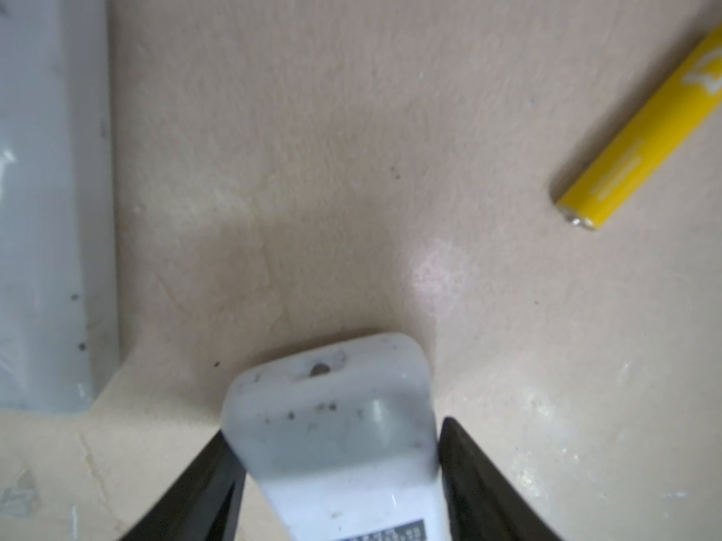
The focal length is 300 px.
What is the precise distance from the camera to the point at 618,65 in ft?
0.22

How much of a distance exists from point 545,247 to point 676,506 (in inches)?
7.04

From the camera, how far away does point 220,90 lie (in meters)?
0.06

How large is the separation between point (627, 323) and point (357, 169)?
10.0 cm

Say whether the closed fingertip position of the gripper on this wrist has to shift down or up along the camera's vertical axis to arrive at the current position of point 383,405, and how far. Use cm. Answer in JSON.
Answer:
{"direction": "up", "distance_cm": 1.8}

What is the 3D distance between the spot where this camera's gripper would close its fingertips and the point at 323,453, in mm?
19

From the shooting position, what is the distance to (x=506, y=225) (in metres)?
0.08

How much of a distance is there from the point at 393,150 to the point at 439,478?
8.4 centimetres

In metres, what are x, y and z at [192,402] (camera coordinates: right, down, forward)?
(-0.053, 0.039, 0.092)

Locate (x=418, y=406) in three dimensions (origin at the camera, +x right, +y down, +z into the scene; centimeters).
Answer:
(1.4, 3.1, 7.6)

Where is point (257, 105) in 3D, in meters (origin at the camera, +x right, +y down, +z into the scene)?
(-0.021, -0.032, 0.060)

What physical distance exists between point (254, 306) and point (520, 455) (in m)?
0.12

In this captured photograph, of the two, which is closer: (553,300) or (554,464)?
(553,300)

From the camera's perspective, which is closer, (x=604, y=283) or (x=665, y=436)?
(x=604, y=283)

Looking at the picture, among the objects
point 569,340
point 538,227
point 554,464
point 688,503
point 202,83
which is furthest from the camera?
point 688,503

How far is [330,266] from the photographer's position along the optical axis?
7.9 cm

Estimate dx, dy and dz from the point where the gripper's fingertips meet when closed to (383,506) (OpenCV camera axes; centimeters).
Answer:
(1.4, 1.3, -0.8)

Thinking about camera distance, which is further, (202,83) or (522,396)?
(522,396)

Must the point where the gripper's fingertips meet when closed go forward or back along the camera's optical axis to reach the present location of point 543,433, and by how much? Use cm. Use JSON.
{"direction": "forward", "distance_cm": 3.0}

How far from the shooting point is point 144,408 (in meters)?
0.09

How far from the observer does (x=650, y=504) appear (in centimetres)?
16.4

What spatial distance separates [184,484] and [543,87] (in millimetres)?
114

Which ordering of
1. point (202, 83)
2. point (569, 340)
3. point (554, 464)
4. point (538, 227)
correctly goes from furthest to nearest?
point (554, 464) > point (569, 340) > point (538, 227) > point (202, 83)

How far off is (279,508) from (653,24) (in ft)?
0.45

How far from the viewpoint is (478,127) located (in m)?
0.07

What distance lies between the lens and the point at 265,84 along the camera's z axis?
2.30 inches

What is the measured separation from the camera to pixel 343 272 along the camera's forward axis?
80 millimetres
